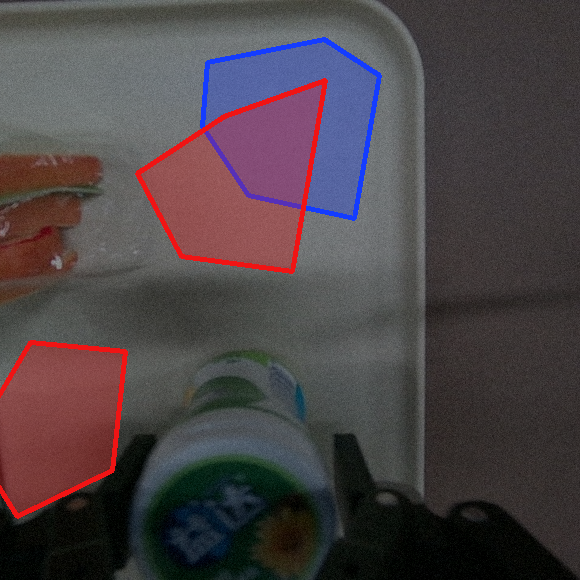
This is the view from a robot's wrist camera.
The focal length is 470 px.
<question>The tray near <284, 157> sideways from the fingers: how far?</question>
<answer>Right 1.2cm</answer>
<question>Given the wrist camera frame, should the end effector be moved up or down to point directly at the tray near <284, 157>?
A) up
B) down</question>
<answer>A</answer>
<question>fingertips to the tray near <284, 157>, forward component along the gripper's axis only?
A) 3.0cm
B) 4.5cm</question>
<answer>B</answer>
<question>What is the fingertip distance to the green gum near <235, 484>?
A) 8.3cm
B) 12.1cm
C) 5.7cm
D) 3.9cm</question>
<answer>D</answer>
